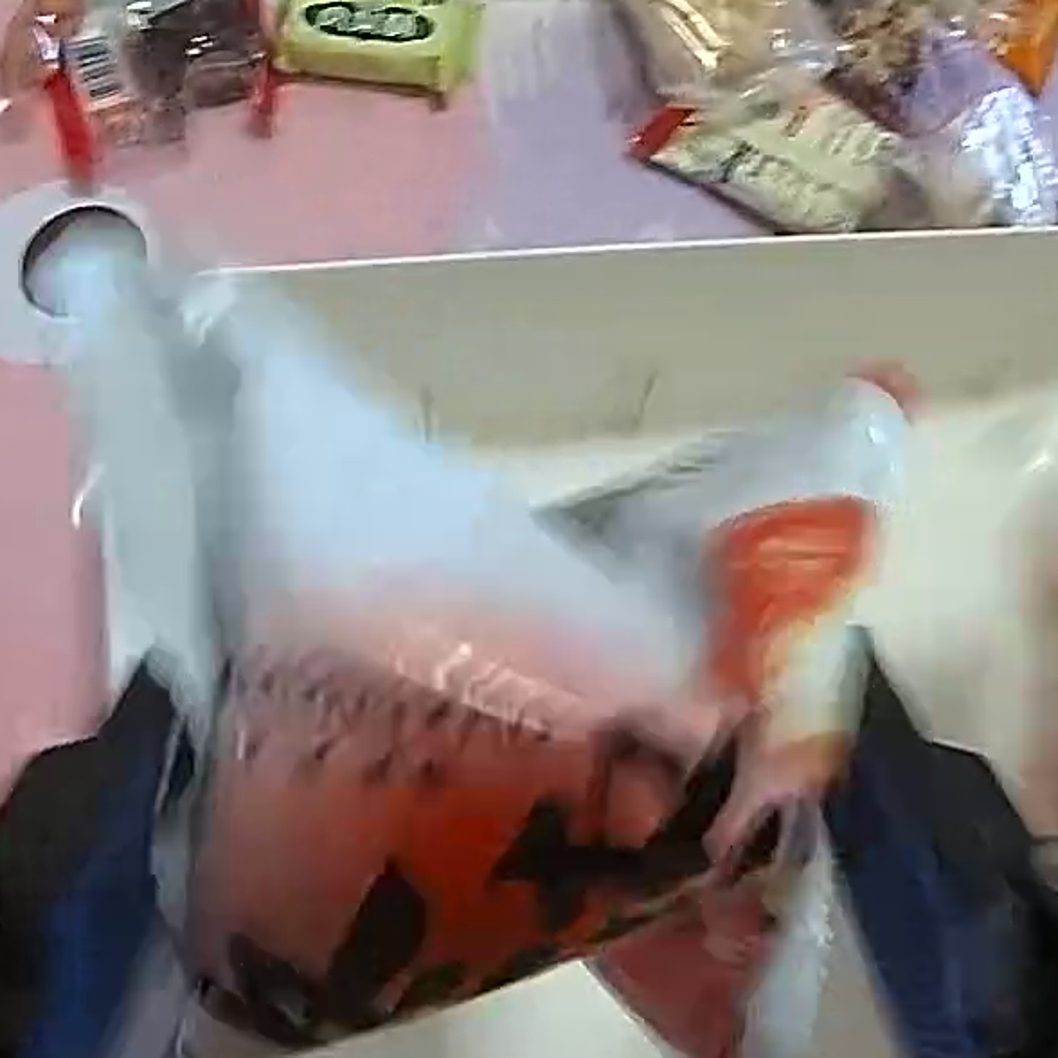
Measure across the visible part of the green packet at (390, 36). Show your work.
True span: about 6.9 cm
Opposite edges: (280, 16), (478, 52)
Span in pixels = sqrt((478 - 280)^2 + (52 - 16)^2) = 201 px
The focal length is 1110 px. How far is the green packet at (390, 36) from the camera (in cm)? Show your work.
Distance = focal length * true span / span in pixels = 1110 * 6.9 / 201 = 38.1 cm
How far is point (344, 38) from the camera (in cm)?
35.8
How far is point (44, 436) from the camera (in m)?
0.303
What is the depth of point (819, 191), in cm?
34.6
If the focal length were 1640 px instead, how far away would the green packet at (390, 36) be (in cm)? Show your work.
Distance = focal length * true span / span in pixels = 1640 * 6.9 / 201 = 56.3 cm
